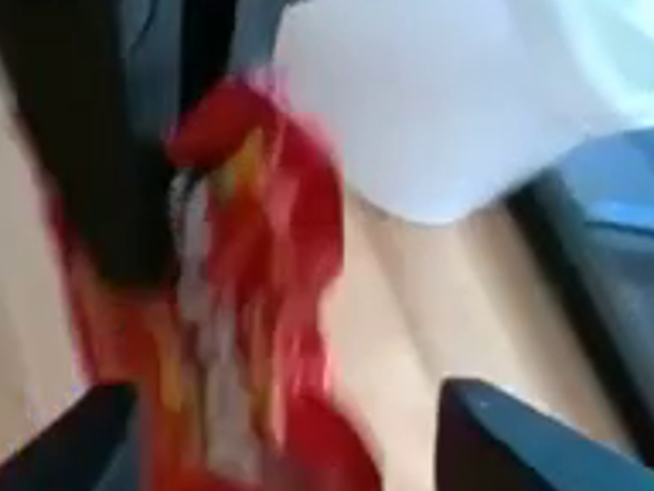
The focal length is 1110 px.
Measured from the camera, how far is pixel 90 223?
0.523 feet

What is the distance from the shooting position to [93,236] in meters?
0.16

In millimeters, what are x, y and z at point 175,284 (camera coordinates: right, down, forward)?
(-22, 6, 156)

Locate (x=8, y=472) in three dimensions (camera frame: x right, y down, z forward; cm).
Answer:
(-2.4, 1.7, 8.0)

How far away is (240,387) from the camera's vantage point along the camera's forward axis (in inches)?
5.99

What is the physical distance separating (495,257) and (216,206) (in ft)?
1.01

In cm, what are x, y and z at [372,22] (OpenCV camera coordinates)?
(1.4, -7.4, 37.1)

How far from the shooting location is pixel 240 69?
0.16m

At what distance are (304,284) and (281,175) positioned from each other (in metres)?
0.01

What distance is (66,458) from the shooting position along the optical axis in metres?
0.08

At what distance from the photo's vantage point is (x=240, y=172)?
150 mm

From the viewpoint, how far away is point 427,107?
1.226 ft

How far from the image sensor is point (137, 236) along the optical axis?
156mm

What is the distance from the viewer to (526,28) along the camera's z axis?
338mm
